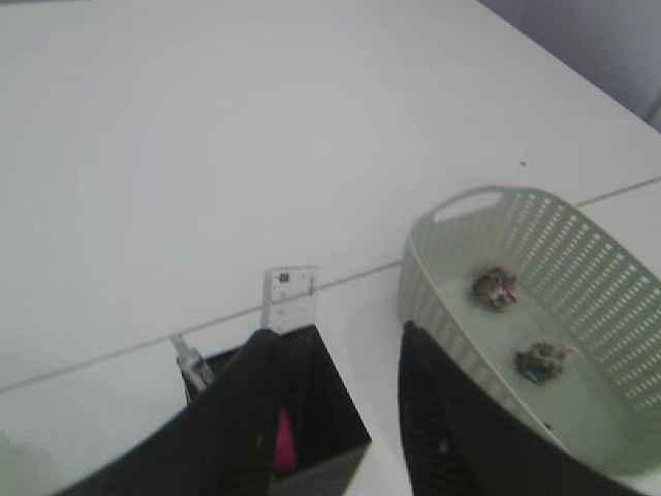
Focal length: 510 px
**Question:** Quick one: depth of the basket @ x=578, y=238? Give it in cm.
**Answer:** Roughly 40.0 centimeters.

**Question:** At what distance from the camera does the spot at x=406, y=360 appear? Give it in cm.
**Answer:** I'd estimate 10.7 centimeters.

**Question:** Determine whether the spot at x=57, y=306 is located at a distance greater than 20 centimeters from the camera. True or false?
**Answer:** True.

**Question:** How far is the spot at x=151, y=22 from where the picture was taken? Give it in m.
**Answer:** The camera is 0.702 meters from the spot at x=151, y=22.

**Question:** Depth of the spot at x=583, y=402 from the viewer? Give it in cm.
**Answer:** 38.0 centimeters from the camera.

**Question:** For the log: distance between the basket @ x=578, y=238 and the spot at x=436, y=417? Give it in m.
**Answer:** They're about 0.360 meters apart.

